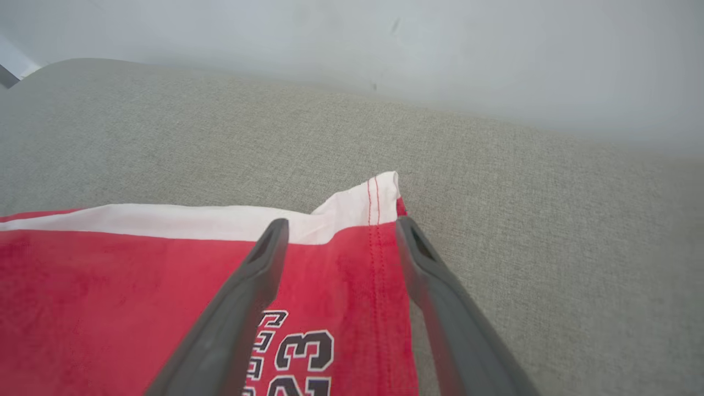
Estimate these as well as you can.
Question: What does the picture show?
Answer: Two dark gripper fingers are over a piece of fabric with a white edge and printed characters, lying on a plain greyish-beige surface beside a pale background.

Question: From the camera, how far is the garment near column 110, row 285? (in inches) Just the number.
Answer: 6.7

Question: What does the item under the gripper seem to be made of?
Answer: It seems to be made of soft woven or knitted fabric.

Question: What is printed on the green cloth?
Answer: The cloth is red, with numbers printed on it.

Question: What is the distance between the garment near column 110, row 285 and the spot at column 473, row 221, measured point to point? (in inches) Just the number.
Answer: 9.6

